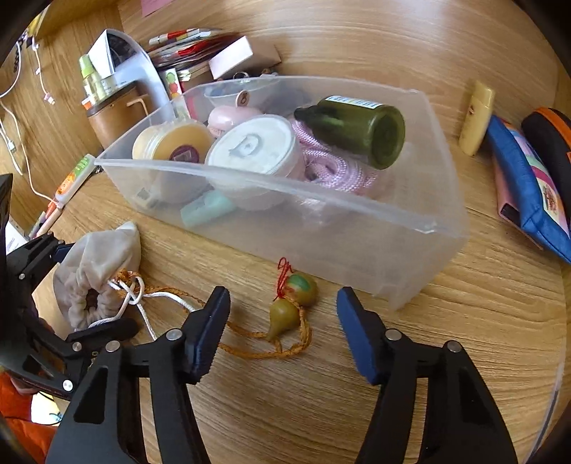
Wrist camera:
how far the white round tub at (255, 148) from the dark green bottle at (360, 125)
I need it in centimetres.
roughly 6.5 centimetres
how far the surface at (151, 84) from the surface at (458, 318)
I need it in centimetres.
roughly 41.7 centimetres
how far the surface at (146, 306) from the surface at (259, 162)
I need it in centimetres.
roughly 12.8 centimetres
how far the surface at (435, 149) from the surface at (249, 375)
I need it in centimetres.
roughly 15.7 centimetres
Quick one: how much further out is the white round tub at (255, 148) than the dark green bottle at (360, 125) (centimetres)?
roughly 2.3 centimetres
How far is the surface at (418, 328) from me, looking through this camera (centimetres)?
roughly 10.6 centimetres
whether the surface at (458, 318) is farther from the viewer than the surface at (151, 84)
no
